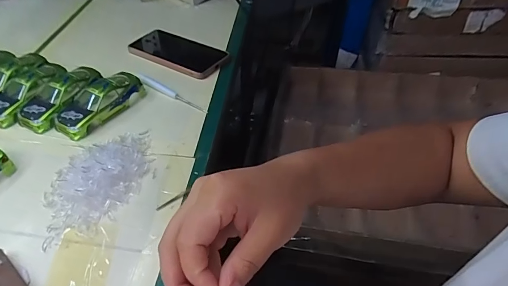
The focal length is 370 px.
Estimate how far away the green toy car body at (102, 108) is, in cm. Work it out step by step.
Edge pixels: (56, 130), (137, 76)
Physical size ≈ 13.2 cm
Size in the image = √((137 - 56)² + (130 - 76)²) = 97 px
Distance from the camera = focal length · physical size / size in the image = 370 · 13.2 / 97 = 50.4 cm
